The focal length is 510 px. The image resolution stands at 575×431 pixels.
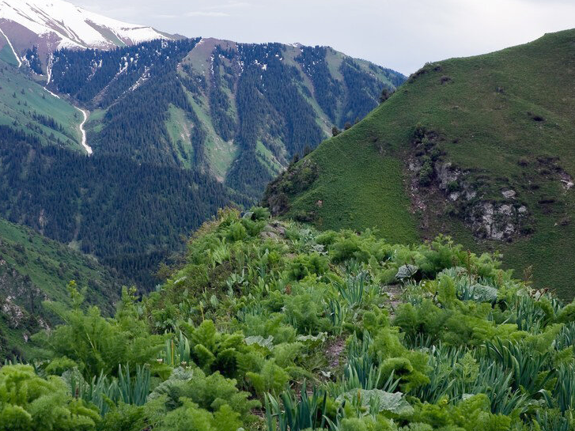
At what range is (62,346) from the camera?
5.26 meters

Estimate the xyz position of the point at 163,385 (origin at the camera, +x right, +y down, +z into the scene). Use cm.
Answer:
(-112, 154, 456)

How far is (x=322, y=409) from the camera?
4.51 metres

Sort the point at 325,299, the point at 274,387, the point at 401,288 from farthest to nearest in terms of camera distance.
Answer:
the point at 401,288 → the point at 325,299 → the point at 274,387

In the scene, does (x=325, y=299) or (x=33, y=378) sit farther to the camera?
(x=325, y=299)

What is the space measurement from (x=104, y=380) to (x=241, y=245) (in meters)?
8.28

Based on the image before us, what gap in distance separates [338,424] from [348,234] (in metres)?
10.7

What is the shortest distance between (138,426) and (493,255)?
36.1ft

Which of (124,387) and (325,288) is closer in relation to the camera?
(124,387)

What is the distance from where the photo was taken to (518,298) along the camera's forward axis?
847cm

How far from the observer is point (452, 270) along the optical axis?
1000 centimetres

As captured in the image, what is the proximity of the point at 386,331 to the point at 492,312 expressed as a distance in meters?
2.70

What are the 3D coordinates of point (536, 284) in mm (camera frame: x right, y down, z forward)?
(35869, 9987, 73646)

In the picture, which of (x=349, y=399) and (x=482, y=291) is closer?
(x=349, y=399)

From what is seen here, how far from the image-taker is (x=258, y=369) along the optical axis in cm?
541

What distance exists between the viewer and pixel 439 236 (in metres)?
13.4

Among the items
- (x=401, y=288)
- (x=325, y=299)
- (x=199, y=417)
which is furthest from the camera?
(x=401, y=288)

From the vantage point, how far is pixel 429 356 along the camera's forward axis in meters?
5.59

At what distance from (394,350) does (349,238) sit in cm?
789

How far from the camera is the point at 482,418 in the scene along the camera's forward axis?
4.01m

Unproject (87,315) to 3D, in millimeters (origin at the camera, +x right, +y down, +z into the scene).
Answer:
(-2239, 1120, 5644)

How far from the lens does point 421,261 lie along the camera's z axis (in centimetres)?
1058

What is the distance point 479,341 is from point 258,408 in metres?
2.91
